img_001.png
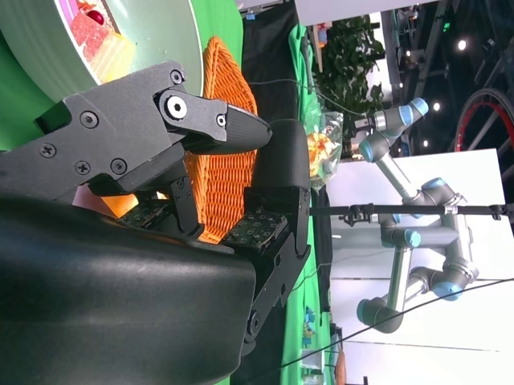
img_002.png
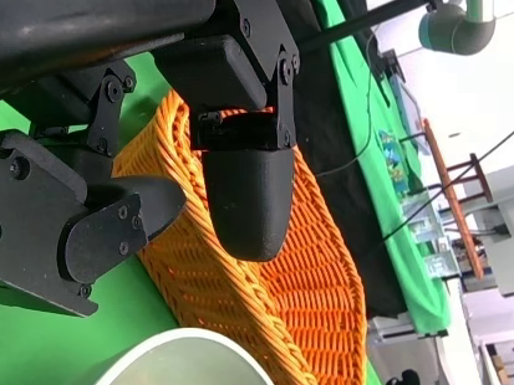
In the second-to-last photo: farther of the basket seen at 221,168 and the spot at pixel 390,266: the spot at pixel 390,266
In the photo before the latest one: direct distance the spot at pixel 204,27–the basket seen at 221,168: 1 ft
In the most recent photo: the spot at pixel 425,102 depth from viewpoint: 6 ft
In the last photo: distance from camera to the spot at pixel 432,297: 3 ft
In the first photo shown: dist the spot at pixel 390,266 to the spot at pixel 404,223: 1 ft
